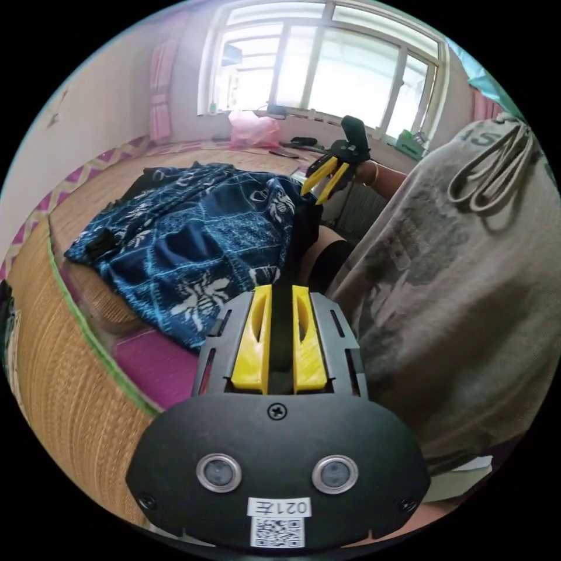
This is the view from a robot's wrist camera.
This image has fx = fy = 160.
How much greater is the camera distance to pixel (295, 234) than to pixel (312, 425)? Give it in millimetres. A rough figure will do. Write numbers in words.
three hundred thirty-three millimetres
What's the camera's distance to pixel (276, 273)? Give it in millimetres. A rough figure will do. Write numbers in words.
two hundred ninety-three millimetres
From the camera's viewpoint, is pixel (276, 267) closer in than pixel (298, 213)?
yep
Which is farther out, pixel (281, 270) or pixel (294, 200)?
pixel (294, 200)
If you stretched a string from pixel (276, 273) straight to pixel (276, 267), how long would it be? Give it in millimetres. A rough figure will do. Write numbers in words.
twelve millimetres
